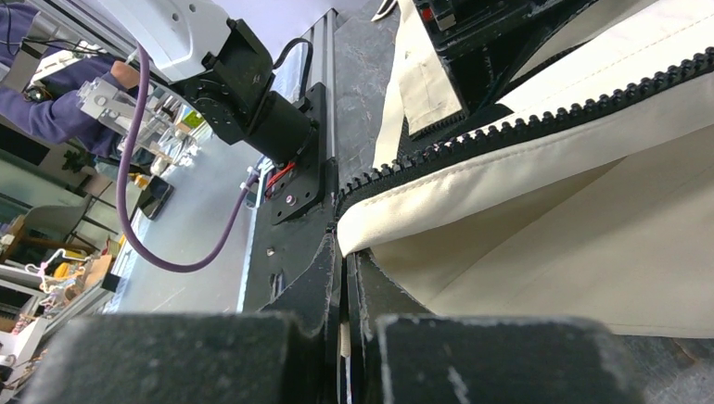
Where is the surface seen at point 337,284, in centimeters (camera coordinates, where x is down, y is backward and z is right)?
(2.0, -9.9, -0.5)

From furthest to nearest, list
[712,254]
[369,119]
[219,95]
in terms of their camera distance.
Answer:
1. [369,119]
2. [219,95]
3. [712,254]

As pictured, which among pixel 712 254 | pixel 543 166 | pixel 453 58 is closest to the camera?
pixel 543 166

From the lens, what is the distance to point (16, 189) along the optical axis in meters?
4.247

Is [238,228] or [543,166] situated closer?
[543,166]

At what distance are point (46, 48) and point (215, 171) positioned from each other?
0.367m

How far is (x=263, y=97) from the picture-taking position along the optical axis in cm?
39.2

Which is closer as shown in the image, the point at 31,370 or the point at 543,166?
the point at 543,166

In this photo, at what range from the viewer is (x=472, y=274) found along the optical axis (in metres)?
0.186

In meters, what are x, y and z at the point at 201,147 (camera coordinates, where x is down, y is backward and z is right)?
(-0.103, -0.749, -0.294)

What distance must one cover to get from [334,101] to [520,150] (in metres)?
0.376

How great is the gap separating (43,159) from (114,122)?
4869 millimetres

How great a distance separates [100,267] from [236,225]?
8.929ft

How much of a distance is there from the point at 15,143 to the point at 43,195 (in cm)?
63.3

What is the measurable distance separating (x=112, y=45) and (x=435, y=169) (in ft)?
2.378

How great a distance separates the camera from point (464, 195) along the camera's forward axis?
11.9 centimetres

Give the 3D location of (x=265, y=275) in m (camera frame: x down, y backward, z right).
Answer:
(0.068, -0.370, -0.085)

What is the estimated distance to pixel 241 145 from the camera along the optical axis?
0.607 metres

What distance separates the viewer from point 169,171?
823 millimetres

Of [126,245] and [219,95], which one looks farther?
[126,245]

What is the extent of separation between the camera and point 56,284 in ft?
9.105

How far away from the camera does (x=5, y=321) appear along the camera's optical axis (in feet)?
9.527

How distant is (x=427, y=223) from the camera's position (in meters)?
0.122
